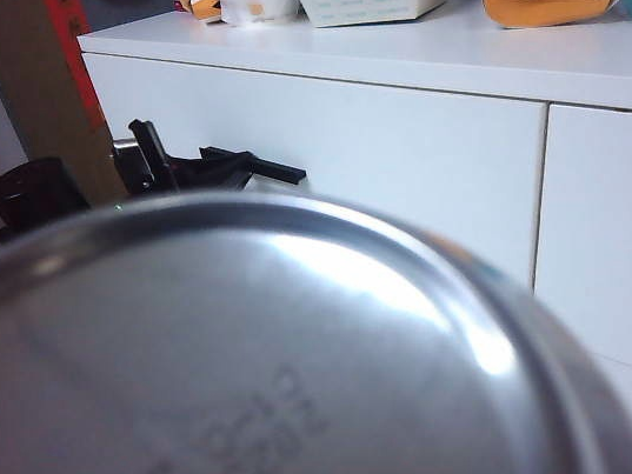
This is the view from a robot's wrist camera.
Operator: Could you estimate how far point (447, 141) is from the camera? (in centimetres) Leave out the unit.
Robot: 39.0
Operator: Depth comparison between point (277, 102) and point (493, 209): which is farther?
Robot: point (277, 102)
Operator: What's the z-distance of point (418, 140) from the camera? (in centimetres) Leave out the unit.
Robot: 40.7
